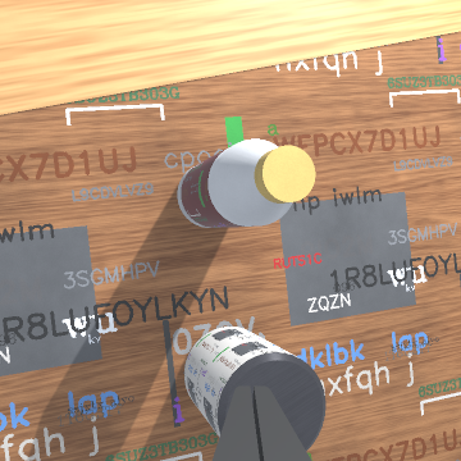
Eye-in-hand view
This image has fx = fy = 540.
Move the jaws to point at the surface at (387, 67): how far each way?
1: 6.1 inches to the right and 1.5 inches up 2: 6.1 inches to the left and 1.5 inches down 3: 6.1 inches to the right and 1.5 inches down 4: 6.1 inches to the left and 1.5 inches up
1
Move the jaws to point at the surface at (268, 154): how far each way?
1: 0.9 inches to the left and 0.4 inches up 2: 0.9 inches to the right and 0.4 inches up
2
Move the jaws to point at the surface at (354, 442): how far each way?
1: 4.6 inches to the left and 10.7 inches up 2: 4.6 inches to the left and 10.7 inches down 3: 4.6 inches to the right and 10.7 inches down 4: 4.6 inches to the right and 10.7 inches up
3
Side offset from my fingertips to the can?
0.7 inches to the right
